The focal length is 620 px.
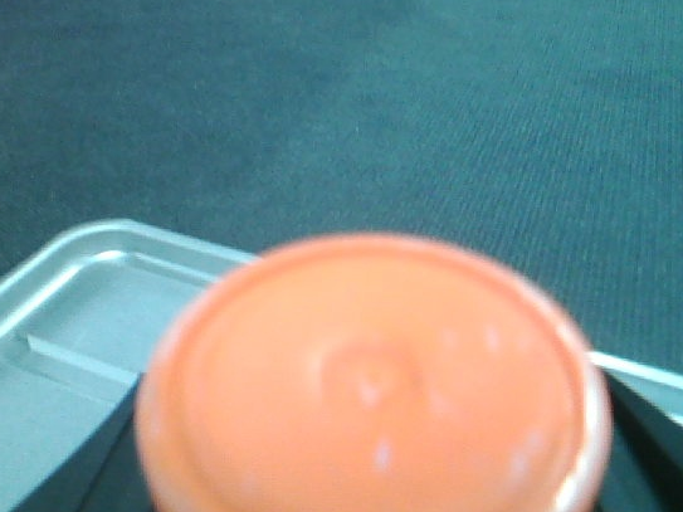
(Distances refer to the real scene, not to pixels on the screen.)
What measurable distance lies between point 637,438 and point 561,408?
0.018 meters

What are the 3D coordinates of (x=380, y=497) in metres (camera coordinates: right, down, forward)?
(0.004, 0.025, 0.064)

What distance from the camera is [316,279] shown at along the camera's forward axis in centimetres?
8.8

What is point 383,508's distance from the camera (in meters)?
0.063

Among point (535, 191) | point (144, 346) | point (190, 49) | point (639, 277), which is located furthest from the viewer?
point (190, 49)

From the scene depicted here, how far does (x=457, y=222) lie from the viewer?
213 mm

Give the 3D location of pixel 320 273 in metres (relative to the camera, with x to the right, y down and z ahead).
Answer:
(-0.003, 0.003, 0.089)

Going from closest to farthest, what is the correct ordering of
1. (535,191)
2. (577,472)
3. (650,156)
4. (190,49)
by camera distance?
1. (577,472)
2. (535,191)
3. (650,156)
4. (190,49)

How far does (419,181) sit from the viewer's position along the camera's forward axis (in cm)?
23.1

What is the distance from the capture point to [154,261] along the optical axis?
194 millimetres

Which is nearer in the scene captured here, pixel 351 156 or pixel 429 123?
pixel 351 156

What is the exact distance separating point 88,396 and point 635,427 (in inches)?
4.93

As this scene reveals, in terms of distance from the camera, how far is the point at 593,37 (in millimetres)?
347

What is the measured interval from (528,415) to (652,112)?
0.250 m

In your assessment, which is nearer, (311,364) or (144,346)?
(311,364)

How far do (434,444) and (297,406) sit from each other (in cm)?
1.6

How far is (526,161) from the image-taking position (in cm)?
24.3

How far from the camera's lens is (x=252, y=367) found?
0.256 ft

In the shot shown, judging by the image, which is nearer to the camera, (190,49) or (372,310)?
(372,310)

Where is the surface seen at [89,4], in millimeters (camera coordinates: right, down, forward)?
(-152, -152, 381)

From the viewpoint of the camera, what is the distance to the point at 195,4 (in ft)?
1.254

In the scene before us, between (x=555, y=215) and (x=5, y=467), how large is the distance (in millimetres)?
176
